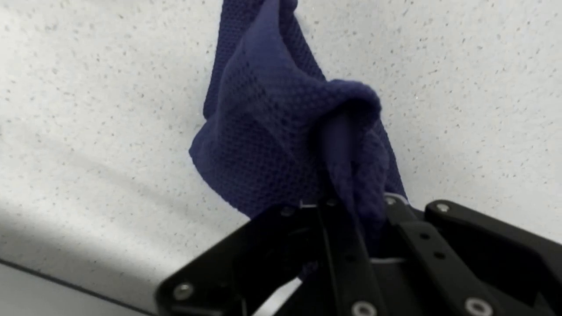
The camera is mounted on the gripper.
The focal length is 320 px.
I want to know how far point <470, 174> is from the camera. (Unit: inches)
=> 11.8
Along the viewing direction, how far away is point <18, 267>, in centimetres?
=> 32.9
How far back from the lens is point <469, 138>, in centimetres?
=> 27.9
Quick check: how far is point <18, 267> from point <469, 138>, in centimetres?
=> 45.5
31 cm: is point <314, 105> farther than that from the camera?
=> No.
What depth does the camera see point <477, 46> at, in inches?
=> 9.3
